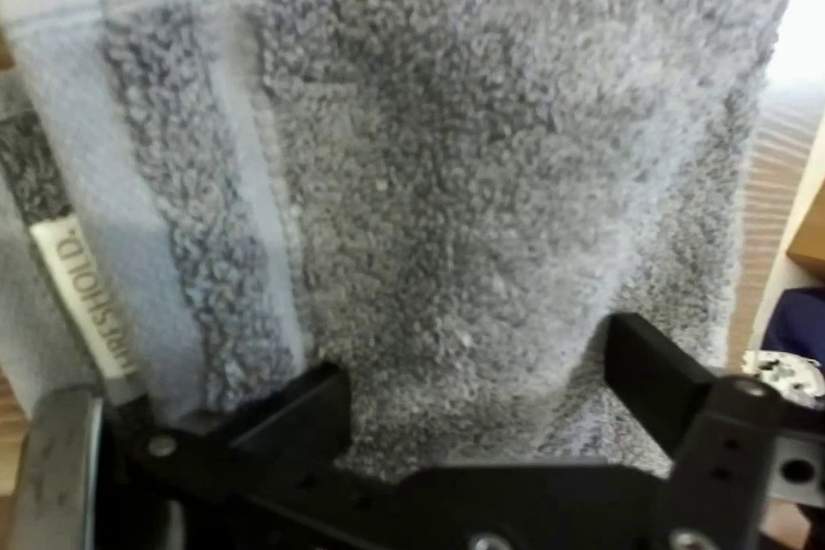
Along its longest axis, the white tag measures 0.034 m.
The camera sees the white tag at a depth of 0.106 m.
